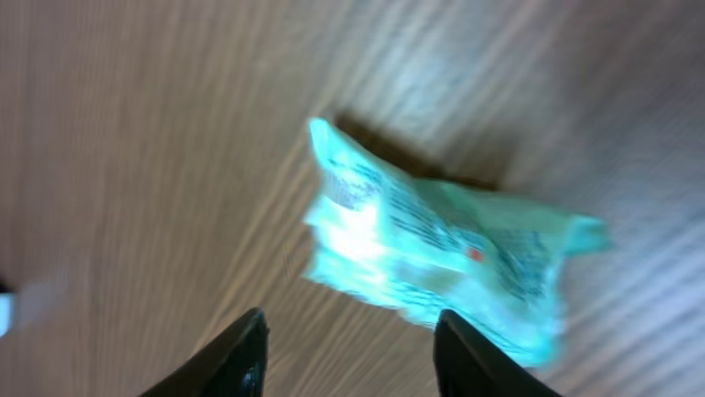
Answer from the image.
Prompt: What is the Euclidean distance between the point at 607,218 and the point at 555,369 (cm)? Return JSON.
Response: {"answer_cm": 8.5}

Prompt: What is the Euclidean distance between the point at 668,136 and the point at 86,282 (cm)? Return JSON.
Response: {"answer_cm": 41.8}

Prompt: What is the Euclidean distance between the point at 500,280 and the point at 459,283 (cm)? Return JSON.
Response: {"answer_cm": 1.6}

Prompt: Range to the point at 668,136 (cm)? Return JSON.
Response: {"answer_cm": 13.2}

Prompt: How far is the point at 607,218 from me, looking through this camera (cm)? Return JSON.
Response: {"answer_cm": 14.9}

Prompt: Can you tell me whether the point at 662,306 or the point at 555,369 is closer to the camera? Return JSON.
Response: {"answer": "point at 662,306"}

Prompt: The point at 86,282 vs the point at 459,283, which is nearer the lens? Return JSON.
Response: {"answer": "point at 459,283"}

Prompt: Can you tell how far the point at 500,280 is from the camera (cm)? Return JSON.
Response: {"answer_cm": 14.5}

